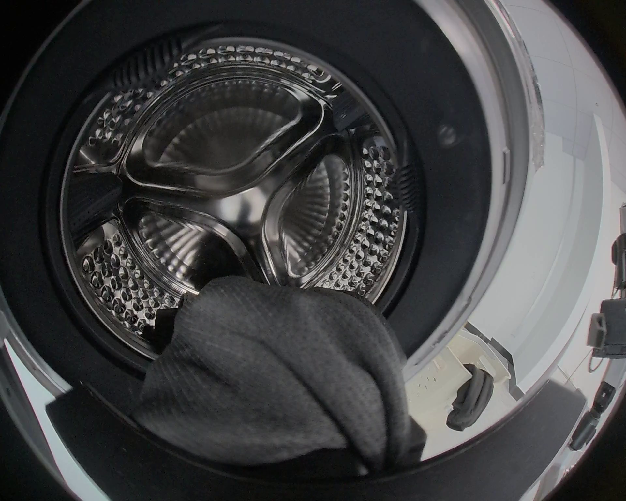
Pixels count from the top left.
- Next: the spot at pixel column 444, row 294 or the spot at pixel column 173, row 156, which is closer to the camera?
- the spot at pixel column 444, row 294
- Please tell me whether the spot at pixel column 183, row 204 or the spot at pixel column 414, row 206 is farther from the camera.
- the spot at pixel column 183, row 204
- Which is nearer to us in this shot, the spot at pixel column 338, row 204 or the spot at pixel column 253, row 205?
- the spot at pixel column 253, row 205
- what is distance of the spot at pixel column 429, row 328 to the camera
Round it.
- 12 cm
